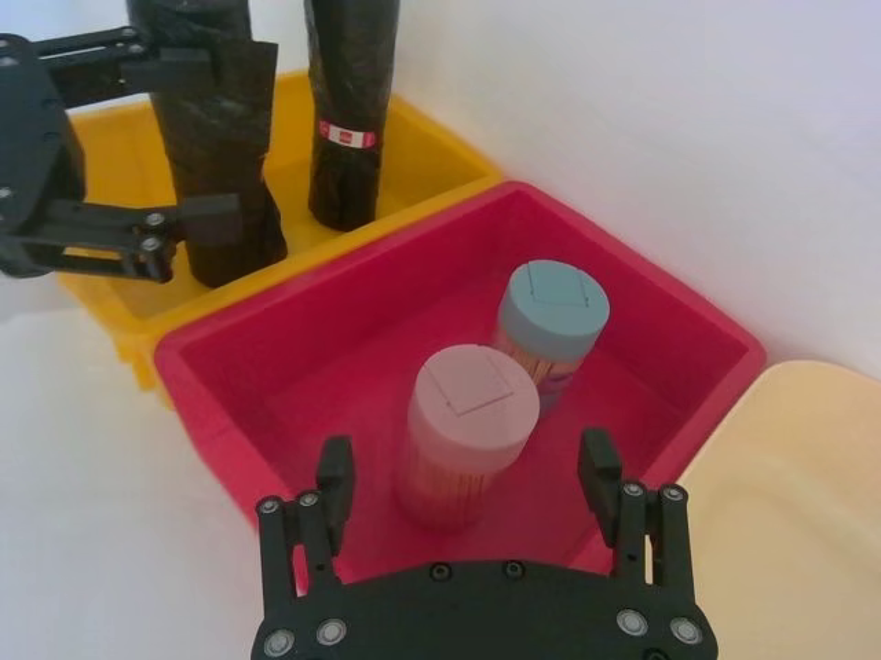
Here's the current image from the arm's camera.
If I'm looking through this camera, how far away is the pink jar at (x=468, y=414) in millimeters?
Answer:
Estimated at 199mm.
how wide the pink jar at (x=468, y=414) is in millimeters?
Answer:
45mm, roughly.
